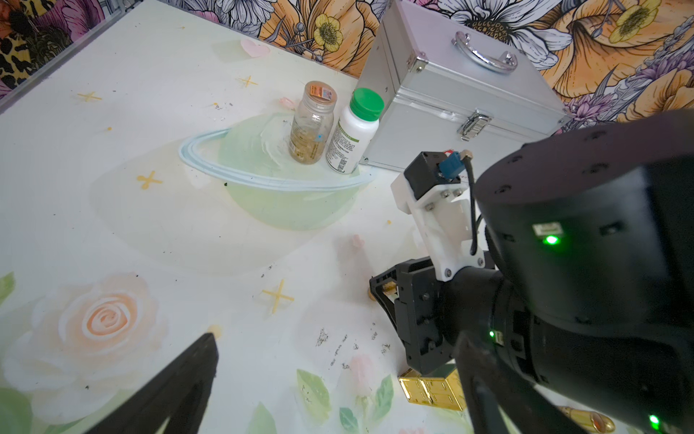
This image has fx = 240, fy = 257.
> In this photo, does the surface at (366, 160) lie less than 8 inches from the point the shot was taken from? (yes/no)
No.
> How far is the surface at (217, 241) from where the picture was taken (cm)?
26.6 centimetres.
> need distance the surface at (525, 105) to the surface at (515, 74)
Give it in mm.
58 millimetres.
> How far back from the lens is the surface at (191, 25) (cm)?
43.6 centimetres.
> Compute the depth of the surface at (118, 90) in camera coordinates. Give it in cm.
32.1 centimetres.
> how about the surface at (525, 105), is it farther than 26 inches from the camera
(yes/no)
No.
